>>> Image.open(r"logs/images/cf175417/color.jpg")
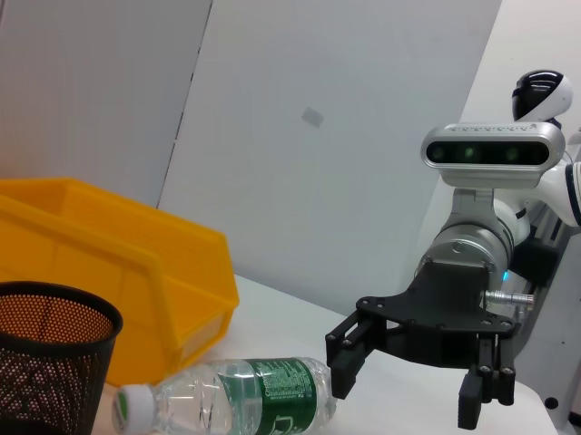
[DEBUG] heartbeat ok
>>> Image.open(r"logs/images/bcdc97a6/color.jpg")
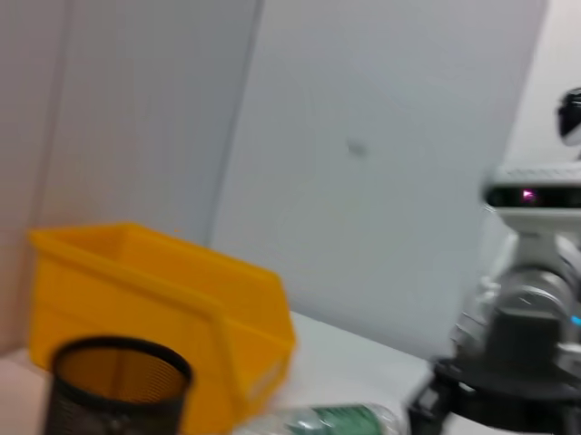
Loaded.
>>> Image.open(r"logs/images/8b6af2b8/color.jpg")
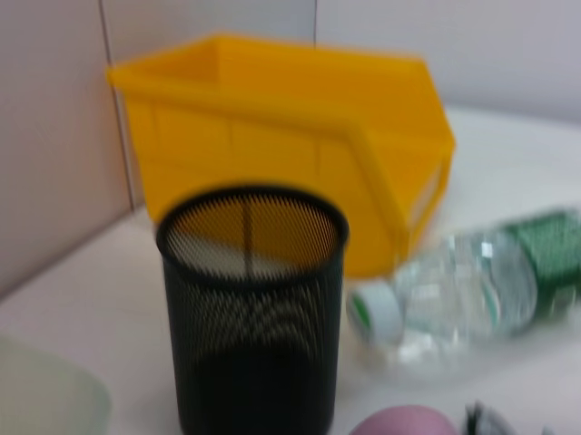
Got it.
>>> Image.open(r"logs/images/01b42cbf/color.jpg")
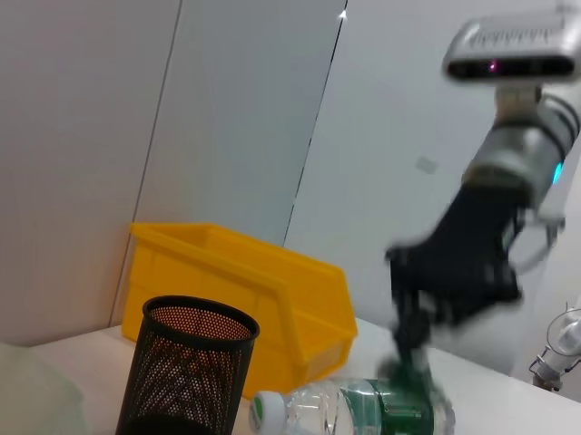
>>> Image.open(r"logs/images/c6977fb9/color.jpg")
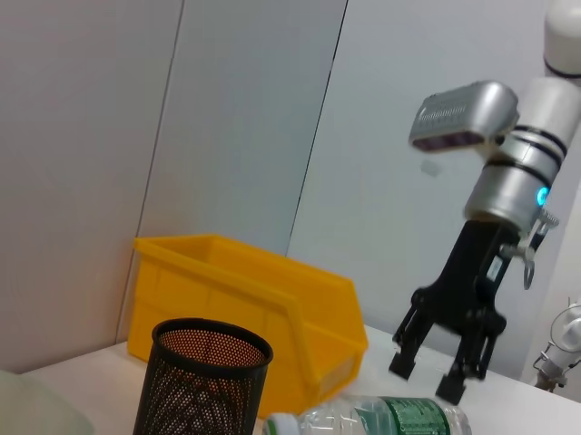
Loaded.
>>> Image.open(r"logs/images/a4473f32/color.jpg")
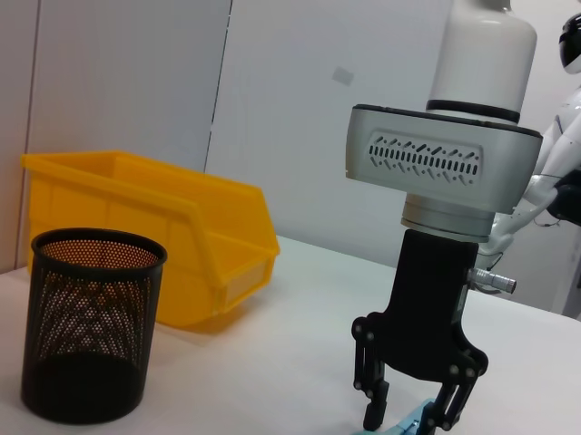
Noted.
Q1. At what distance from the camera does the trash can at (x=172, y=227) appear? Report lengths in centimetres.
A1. 46.4

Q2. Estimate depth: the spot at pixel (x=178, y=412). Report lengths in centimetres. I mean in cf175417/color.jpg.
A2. 38.3

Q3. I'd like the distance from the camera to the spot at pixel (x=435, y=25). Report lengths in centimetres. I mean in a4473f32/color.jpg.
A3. 79.8

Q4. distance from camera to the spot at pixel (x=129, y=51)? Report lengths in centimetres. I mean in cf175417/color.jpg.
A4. 66.0

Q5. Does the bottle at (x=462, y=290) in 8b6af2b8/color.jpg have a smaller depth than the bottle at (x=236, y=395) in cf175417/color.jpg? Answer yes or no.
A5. Yes

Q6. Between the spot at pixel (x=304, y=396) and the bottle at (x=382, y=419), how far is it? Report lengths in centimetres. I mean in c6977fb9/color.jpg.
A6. 6.8

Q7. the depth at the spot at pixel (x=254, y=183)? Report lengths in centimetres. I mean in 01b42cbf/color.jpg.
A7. 80.3

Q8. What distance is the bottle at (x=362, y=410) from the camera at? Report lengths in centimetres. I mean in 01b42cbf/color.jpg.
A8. 44.1

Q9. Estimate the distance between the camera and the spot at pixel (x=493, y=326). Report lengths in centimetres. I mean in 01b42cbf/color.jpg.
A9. 82.8

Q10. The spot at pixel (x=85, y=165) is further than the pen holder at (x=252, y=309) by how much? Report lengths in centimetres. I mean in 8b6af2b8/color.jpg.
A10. 19.3

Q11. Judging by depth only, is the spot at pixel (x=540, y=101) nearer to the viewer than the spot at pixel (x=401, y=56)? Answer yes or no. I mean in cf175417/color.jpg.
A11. No

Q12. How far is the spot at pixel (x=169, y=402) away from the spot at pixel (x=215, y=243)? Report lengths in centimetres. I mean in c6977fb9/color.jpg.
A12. 32.2

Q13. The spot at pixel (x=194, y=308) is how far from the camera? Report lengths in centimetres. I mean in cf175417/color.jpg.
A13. 54.3

